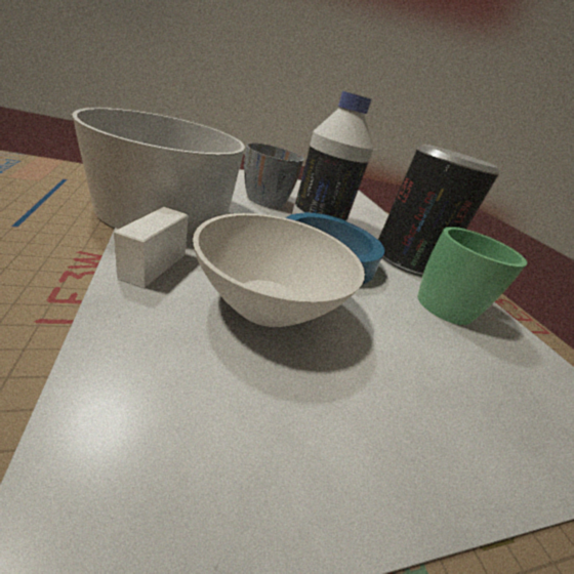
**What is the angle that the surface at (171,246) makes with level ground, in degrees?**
90 degrees

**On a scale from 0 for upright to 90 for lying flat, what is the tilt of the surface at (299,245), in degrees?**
30 degrees

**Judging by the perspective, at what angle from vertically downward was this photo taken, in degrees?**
58 degrees

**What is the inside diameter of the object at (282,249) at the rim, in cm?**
10.0 centimeters

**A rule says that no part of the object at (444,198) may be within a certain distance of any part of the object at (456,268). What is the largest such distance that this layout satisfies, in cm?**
1.6 centimeters

